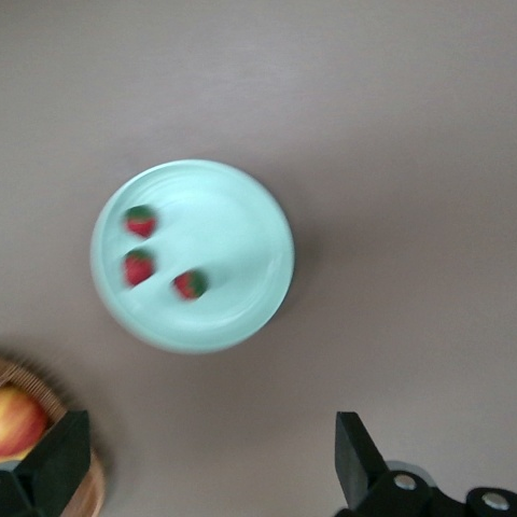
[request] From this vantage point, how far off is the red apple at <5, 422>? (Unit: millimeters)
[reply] 432 mm.
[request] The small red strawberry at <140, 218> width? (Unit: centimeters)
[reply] 2.9 cm.
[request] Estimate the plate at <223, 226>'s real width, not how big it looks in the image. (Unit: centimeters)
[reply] 20.0 cm.
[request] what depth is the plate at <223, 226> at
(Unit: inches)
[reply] 16.8 in.
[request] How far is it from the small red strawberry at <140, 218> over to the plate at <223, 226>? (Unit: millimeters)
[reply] 83 mm.
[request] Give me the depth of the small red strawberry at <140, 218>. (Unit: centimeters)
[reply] 41.1 cm.
